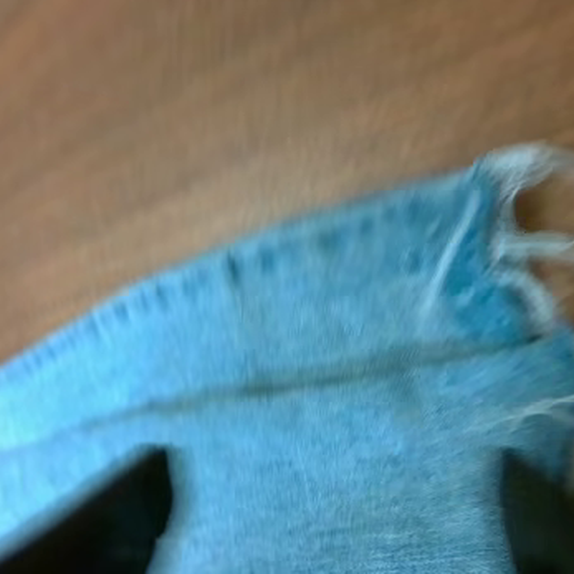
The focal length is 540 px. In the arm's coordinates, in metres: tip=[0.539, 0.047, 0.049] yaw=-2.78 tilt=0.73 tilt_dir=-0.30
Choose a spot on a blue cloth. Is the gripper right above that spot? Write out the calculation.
Blue cloth: pixel (331, 358)
Where the gripper would land: (461, 407)
Gap right in the picture ≈ -0.044 m
Gap up in the picture ≈ 0.008 m
Picture right, in the arm's axes = (cos(yaw), sin(yaw)) = (cos(-2.78), sin(-2.78)) = (-0.935, -0.354)
Picture up, in the arm's axes = (-sin(yaw), cos(yaw)) = (0.354, -0.935)
Move = gap right × picture right + gap up × picture up = -0.044 × (-0.935, -0.354) + 0.008 × (0.354, -0.935) = (0.044, 0.008) m
New position = tip + move = (0.539, 0.047) + (0.044, 0.008) = (0.583, 0.055) m
Length of the move = √(0.044² + 0.008²) = 0.045 m
Lined up (within 0.02 m)? 0.045 ≥ 0.02, so no
